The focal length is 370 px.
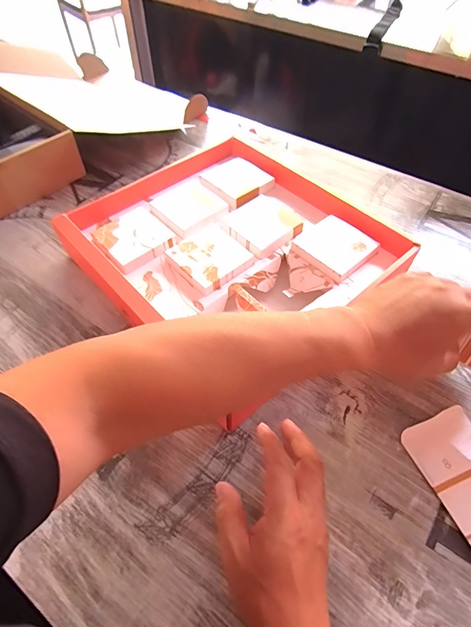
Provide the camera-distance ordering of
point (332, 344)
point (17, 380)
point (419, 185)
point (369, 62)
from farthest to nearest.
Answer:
point (369, 62), point (419, 185), point (332, 344), point (17, 380)

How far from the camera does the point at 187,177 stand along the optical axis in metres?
0.61

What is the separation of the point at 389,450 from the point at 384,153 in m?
1.68

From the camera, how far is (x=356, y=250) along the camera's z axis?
1.642ft

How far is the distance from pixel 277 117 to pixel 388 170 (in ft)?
5.02

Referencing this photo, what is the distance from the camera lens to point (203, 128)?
0.80 meters

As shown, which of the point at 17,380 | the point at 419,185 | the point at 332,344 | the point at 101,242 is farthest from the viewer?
the point at 419,185

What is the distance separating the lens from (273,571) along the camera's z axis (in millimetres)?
265

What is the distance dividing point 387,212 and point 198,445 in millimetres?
488

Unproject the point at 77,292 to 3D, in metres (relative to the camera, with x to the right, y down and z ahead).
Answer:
(-0.225, -0.031, 0.530)

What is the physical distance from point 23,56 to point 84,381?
973 millimetres

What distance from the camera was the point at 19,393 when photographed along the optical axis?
20.8cm

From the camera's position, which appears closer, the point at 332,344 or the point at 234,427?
the point at 332,344

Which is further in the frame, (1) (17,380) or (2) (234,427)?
(2) (234,427)

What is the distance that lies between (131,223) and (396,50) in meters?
0.80

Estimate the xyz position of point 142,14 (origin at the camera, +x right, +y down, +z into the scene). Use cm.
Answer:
(-30.9, -99.8, 124.2)

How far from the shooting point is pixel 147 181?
58.4cm

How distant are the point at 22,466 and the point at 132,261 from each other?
0.34 meters

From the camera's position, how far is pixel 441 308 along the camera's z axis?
0.31m

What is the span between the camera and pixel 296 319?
0.991ft

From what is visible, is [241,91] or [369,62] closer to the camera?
[369,62]

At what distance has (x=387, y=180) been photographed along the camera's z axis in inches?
26.94

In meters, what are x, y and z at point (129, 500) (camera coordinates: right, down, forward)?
(-0.105, 0.186, 0.370)
